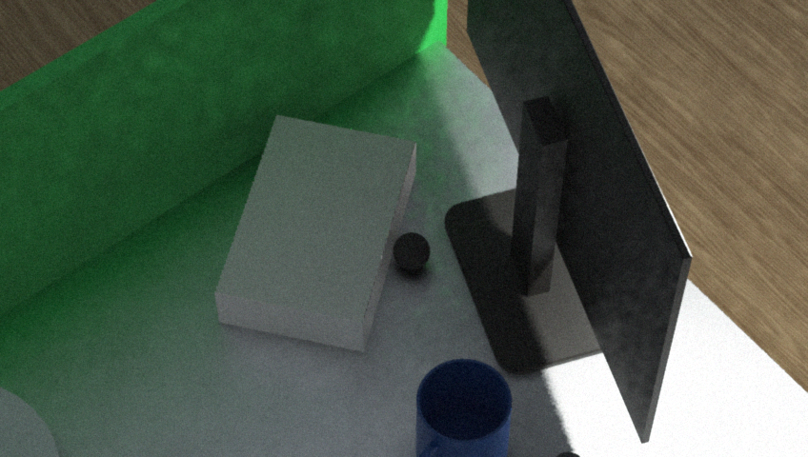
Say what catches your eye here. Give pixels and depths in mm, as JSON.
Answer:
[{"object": "ball", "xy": [411, 250], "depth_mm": 1973}]

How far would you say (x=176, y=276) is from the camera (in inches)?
78.71

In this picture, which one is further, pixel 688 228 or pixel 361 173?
pixel 688 228

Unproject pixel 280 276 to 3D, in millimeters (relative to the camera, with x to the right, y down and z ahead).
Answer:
(-127, 50, 1928)

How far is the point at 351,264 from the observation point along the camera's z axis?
1.936m

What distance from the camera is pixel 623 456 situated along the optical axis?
1880 millimetres

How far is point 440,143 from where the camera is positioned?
2096 millimetres

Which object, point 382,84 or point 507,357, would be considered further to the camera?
point 382,84

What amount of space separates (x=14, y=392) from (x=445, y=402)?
44.3cm

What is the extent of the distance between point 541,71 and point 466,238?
285mm

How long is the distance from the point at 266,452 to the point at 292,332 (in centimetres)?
13.6

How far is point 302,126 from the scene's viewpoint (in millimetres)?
2035

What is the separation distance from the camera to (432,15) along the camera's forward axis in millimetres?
2131

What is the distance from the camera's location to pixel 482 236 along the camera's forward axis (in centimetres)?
201.4

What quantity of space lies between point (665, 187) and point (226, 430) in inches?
45.02

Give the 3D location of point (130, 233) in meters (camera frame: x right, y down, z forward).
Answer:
(-0.297, 0.006, 2.029)

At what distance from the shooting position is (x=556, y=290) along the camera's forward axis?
1.976m
